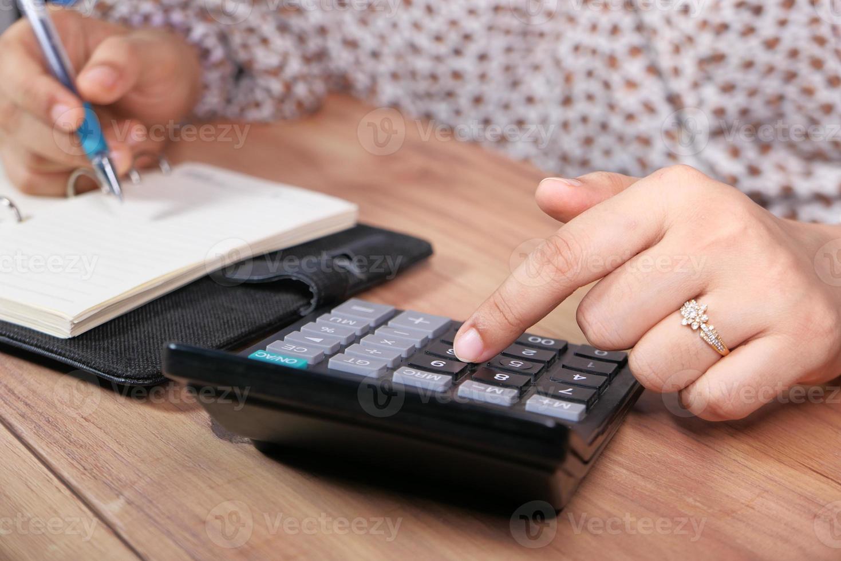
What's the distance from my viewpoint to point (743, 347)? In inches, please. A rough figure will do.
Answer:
14 in
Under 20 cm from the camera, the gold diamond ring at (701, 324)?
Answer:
no
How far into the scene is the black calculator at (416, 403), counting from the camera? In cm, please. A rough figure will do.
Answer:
31 cm
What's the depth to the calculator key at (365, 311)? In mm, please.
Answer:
404 mm
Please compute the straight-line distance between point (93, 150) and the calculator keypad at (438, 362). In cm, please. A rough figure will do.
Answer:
23 cm
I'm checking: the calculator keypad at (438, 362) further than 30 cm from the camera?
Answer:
yes
